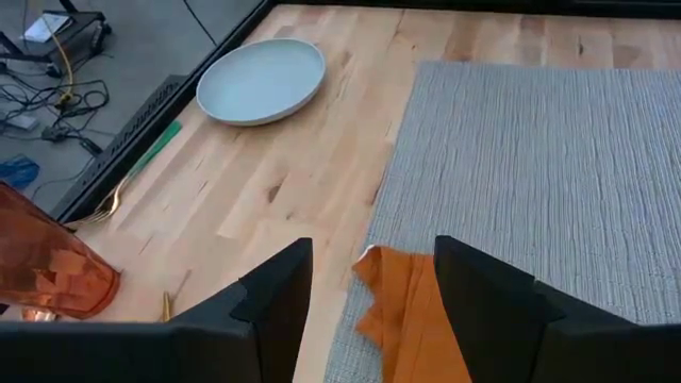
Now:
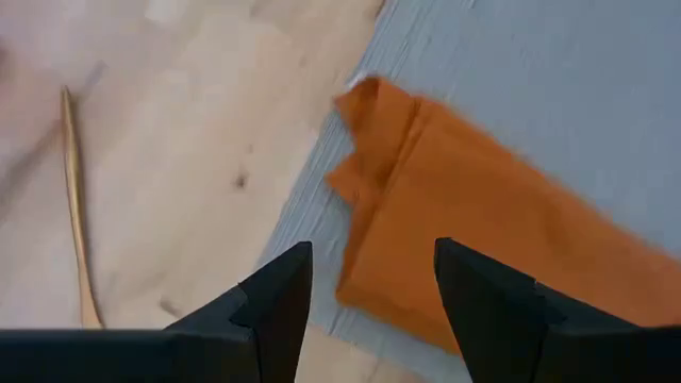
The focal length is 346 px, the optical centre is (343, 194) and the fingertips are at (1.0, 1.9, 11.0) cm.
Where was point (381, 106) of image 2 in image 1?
[386, 267]
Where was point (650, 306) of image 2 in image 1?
out of view
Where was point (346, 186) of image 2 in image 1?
[373, 332]
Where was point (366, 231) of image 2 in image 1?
[395, 367]
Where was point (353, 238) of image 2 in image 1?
[386, 376]
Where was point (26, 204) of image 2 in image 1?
out of view
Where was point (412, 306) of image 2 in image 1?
out of view
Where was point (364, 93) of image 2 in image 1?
[373, 259]
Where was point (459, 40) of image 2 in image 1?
[433, 210]
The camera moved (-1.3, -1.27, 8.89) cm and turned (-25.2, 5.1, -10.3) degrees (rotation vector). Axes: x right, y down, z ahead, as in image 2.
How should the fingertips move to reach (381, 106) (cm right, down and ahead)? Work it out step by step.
In image 1: (386, 267)
Lens distortion: small
With the camera's turn undone = (386, 267) rotated by (25.2, -5.1, 10.3) degrees = (355, 117)
Disparity in x = 355 - 381 = -26 px
Pixels from centre = 355 - 343 = 12 px
Depth = (focal length * move right - pixels from centre * move ahead) / disparity = (346 * (-1.3) - 12 * 8.89) / (-26) = (-449.8 - 106.68) / (-26) = -556.48 / (-26) = 21.4 cm
Right of the camera = (x - centre x) * depth / focal length = (381 - 343) * 21.4 / 346 = 2.4 cm
Down from the camera = (y - centre y) * depth / focal length = (106 - 194) * 21.4 / 346 = -5.4 cm
Offset = (right, down, depth) - fingertips = (2.4, -5.4, 21.4) - (1.0, 1.9, 11.0) = (1.4, -7.3, 10.4) cm
Is that point where the fingertips would close? no
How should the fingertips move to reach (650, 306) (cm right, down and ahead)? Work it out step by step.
In image 1: out of view, so can't triangulate
Depth ≈ 20.5 cm
Right of the camera ≈ 18.5 cm
Down from the camera ≈ 6.8 cm
Offset = (right, down, depth) - fingertips = (18.5, 6.8, 20.5) - (1.0, 1.9, 11.0) = (17.5, 4.9, 9.5) cm
Is that point where the fingertips would close? no
